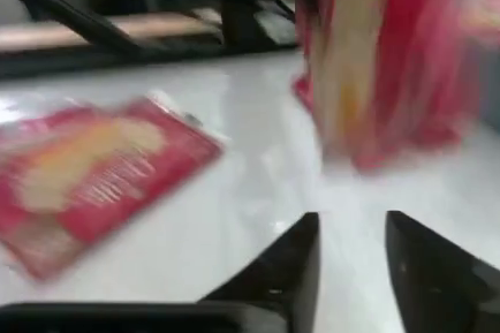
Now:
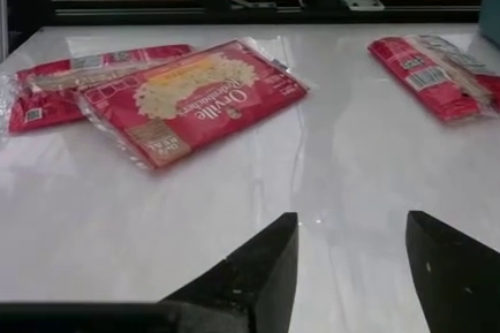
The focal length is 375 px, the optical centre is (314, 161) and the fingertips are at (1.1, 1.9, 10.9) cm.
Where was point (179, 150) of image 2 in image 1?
[68, 249]
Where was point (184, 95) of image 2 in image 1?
[80, 176]
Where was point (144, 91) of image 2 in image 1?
[31, 179]
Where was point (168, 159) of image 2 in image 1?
[55, 262]
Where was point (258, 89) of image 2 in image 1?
[166, 156]
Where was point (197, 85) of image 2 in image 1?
[95, 162]
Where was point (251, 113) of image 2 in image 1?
[156, 188]
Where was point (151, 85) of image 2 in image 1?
[41, 170]
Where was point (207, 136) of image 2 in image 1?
[103, 226]
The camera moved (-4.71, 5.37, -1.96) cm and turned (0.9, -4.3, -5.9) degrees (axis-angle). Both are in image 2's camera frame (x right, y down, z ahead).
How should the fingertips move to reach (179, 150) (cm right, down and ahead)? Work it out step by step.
Match in image 1: (68, 249)
Lens distortion: small
With the camera's turn undone = (68, 249) rotated by (-0.9, 4.3, 5.9) degrees = (98, 228)
Shift in x = 98 − 179 = -81 px
Pixels from centre = 98 − 314 = -216 px
Depth = (focal length × move right − pixels from centre × move ahead) ÷ shift = (375 × (-4.71) − (-216) × (-1.96)) ÷ (-81) = (-1766.25 − 423.36) ÷ (-81) = -2189.61 ÷ (-81) = 27.0 cm
Right of the camera = (x − centre x) × depth ÷ focal length = (179 − 314) × 27.0 ÷ 375 = -9.7 cm
Down from the camera = (y − centre y) × depth ÷ focal length = (150 − 161) × 27.0 ÷ 375 = -0.8 cm
From the fingertips = (right, down, depth) − fingertips = (-9.7, -0.8, 27.0) − (1.1, 1.9, 10.9) = (-10.8, -2.7, 16.1) cm
Between the fingers? no
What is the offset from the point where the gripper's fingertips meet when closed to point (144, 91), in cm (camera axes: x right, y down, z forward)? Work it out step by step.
Match in image 1: (31, 179)
Lens distortion: small
With the camera's turn undone = (31, 179) rotated by (-0.9, 4.3, 5.9) degrees = (72, 158)
Shift in x = 72 − 144 = -72 px
Pixels from centre = 72 − 314 = -242 px
Depth = (focal length × move right − pixels from centre × move ahead) ÷ shift = (375 × (-4.71) − (-242) × (-1.96)) ÷ (-72) = (-1766.25 − 474.32) ÷ (-72) = -2240.57 ÷ (-72) = 31.1 cm
Right of the camera = (x − centre x) × depth ÷ focal length = (144 − 314) × 31.1 ÷ 375 = -14.1 cm
Down from the camera = (y − centre y) × depth ÷ focal length = (91 − 161) × 31.1 ÷ 375 = -5.8 cm
From the fingertips = (right, down, depth) − fingertips = (-14.1, -5.8, 31.1) − (1.1, 1.9, 10.9) = (-15.2, -7.7, 20.2) cm
Between the fingers? no
